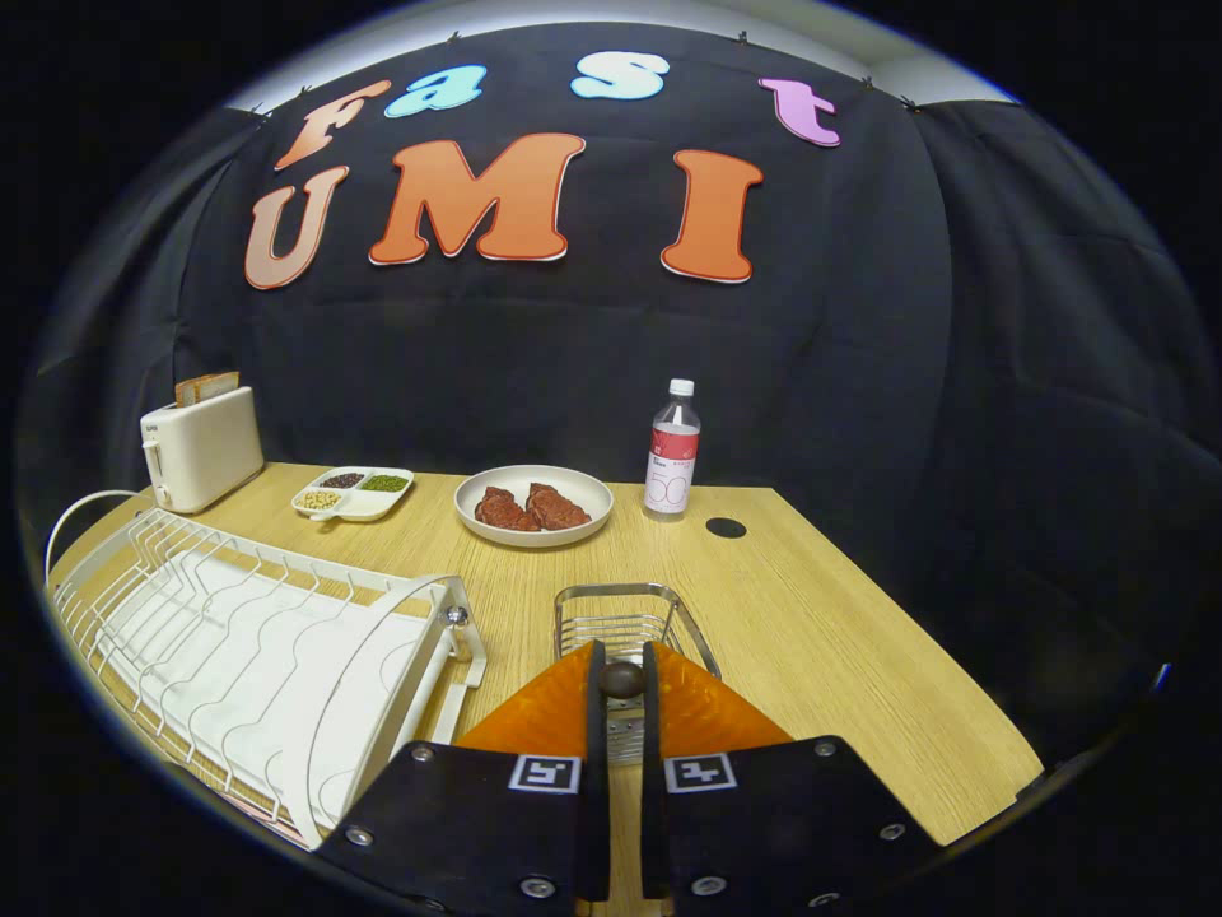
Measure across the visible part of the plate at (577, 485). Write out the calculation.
Actual size ≈ 18.9 cm
Edge pixels: (455, 506), (612, 506)
Apparent size = 612 − 455 = 157 px
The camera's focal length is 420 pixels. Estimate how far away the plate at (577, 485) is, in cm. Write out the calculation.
Distance from the camera = focal length × actual size / apparent size = 420 × 18.9 / 157 = 50.6 cm
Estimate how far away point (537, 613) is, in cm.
32.0
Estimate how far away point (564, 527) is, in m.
0.444
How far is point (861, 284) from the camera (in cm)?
57.6
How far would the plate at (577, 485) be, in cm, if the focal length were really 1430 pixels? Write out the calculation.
Distance from the camera = focal length × actual size / apparent size = 1430 × 18.9 / 157 = 172.1 cm
